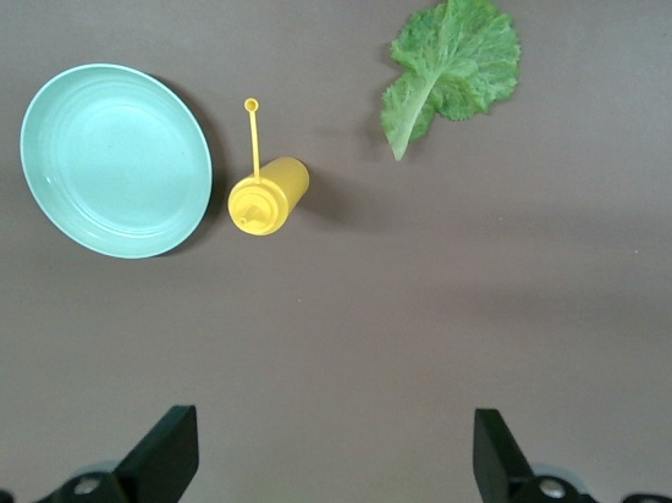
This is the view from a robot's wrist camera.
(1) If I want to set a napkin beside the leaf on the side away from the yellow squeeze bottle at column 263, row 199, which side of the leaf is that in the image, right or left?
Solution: right
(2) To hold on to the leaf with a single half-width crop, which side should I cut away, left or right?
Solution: left
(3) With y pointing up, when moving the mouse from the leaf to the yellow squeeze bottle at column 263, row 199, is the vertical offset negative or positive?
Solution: negative
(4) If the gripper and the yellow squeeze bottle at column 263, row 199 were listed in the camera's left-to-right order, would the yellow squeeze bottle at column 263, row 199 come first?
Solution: yes
